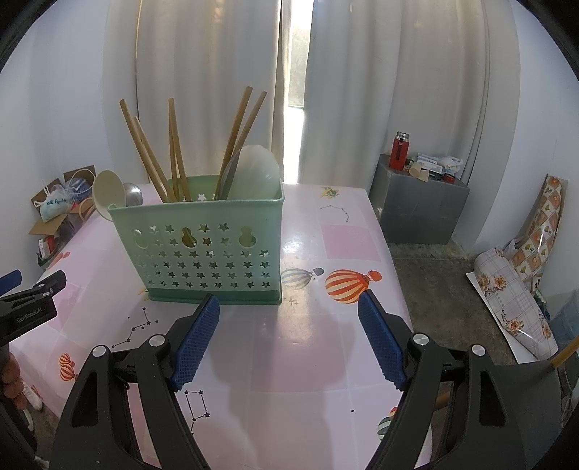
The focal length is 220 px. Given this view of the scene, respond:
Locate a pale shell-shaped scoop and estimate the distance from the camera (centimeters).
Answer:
(254, 174), 20.6 centimeters

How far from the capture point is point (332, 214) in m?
0.44

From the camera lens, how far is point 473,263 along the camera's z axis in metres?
1.01

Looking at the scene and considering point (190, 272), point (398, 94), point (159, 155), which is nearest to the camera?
point (190, 272)

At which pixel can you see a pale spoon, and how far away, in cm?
(109, 193), 18.9 cm

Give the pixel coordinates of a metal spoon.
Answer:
(132, 194)

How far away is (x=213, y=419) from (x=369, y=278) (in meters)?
0.27

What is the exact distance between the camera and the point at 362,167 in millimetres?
1093

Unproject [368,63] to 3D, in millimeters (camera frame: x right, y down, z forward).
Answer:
(389, -836, 764)

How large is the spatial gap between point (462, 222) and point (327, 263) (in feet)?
4.23

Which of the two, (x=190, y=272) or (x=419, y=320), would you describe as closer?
(x=190, y=272)

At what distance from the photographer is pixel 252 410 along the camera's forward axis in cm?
16.4

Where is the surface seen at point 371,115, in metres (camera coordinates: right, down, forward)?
(0.414, -0.606, 0.914)

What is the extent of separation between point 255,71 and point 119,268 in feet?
3.29

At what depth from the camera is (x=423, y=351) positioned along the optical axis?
0.200 ft

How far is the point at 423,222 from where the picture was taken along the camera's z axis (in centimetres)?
103.4

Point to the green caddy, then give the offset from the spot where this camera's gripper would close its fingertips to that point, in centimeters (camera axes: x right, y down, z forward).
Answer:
(197, 238), offset (-8.6, -3.7, 7.1)

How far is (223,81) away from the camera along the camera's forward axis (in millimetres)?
878

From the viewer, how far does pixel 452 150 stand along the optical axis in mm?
1032

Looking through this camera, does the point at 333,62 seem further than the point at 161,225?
Yes

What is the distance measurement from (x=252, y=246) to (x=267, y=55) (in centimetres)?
102.2
